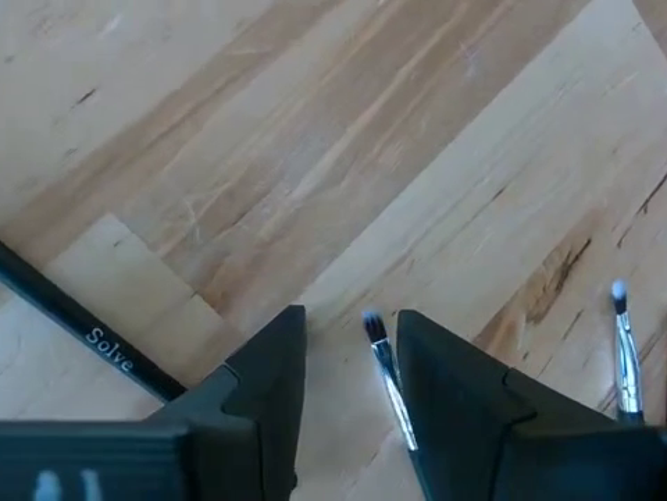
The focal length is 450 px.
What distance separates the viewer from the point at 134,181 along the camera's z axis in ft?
0.286

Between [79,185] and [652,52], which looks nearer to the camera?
[79,185]

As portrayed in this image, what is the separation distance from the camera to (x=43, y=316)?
85 millimetres

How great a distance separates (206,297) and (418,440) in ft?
0.171

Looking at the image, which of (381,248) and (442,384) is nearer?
(442,384)

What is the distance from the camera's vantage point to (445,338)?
8.9 cm

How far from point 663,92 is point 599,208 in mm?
36

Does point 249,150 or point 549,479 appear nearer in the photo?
point 549,479

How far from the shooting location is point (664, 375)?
0.135 meters

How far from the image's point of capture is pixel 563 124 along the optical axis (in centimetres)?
11.5

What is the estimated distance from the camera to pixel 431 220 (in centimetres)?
10.7

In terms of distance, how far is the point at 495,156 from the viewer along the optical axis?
11.0 centimetres

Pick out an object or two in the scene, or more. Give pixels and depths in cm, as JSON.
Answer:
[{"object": "dark-handled brush", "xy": [9, 272], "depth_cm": 8.1}, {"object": "thin silver-ferruled makeup brush", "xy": [386, 375], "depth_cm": 10.7}]

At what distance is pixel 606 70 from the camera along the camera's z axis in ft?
0.385

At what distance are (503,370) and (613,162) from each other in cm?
7.8

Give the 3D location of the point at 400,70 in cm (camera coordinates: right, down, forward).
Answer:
(1.5, -4.0, 10.1)

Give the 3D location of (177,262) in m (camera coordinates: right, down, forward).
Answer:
(-0.032, 0.002, 0.091)
